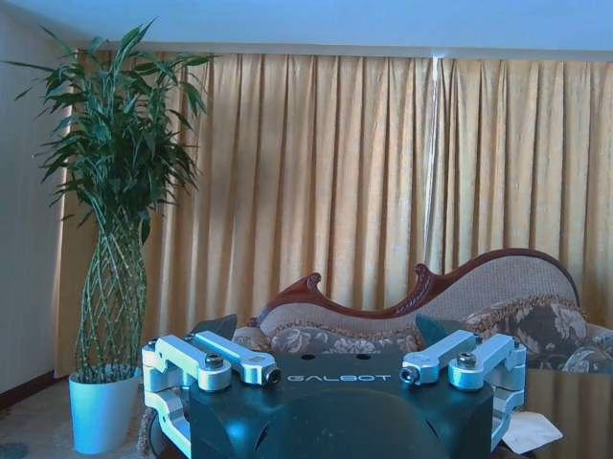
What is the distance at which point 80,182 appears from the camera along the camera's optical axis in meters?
1.819

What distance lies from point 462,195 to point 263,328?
5.203 feet

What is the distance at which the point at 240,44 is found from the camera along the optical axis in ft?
8.024

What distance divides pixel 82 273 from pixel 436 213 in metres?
2.428

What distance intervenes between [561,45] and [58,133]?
3.165 m

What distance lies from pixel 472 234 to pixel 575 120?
1.031 m

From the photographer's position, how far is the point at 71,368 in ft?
8.206

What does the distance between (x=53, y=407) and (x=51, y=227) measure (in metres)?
1.147

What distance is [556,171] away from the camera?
2.496 metres

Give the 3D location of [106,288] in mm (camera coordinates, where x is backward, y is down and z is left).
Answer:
(-1900, 272, 1019)

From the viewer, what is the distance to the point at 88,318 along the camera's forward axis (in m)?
1.866

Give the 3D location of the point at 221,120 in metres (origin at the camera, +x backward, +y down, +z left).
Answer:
(-2.611, -0.798, 0.598)

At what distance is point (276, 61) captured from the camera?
2604 millimetres

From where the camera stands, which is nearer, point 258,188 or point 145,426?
point 145,426

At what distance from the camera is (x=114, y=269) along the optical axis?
186.1 centimetres

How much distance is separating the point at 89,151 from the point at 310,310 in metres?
1.332

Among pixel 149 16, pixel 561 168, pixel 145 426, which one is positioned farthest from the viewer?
pixel 561 168

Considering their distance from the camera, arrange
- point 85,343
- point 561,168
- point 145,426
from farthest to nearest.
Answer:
point 561,168, point 85,343, point 145,426

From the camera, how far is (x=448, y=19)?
6.537 feet

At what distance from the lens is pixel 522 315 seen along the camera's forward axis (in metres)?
1.679

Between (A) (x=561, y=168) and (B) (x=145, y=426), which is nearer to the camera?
(B) (x=145, y=426)

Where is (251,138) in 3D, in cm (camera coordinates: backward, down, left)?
(-259.6, -66.6, 39.0)

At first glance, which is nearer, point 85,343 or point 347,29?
point 85,343
